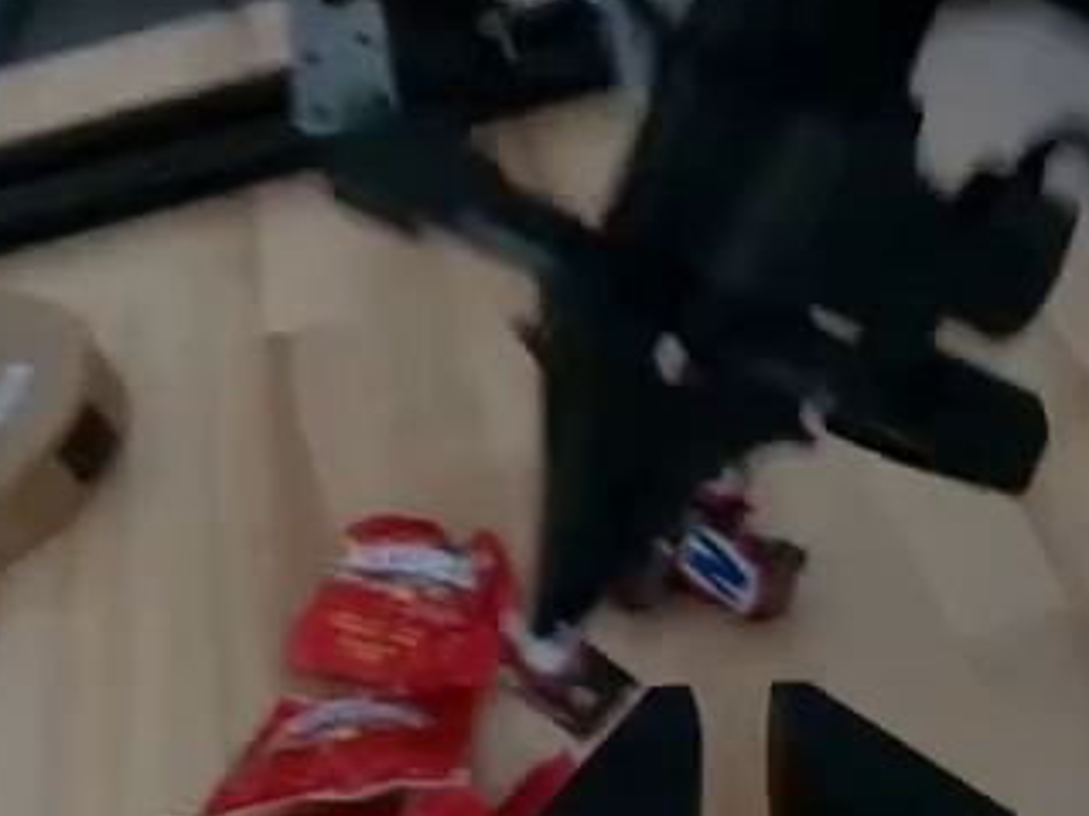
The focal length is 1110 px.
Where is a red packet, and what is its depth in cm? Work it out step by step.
Location: (397, 626)
Endpoints: (319, 587), (497, 622)
Size in pixels = √((497 - 319)² + (622 - 587)²) = 181 px
True size ≈ 6.7 cm
Distance from the camera = focal length · true size / size in pixels = 1110 · 6.7 / 181 = 41.1 cm
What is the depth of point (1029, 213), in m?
0.212
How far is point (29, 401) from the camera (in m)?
0.458
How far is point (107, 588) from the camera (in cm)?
43.8
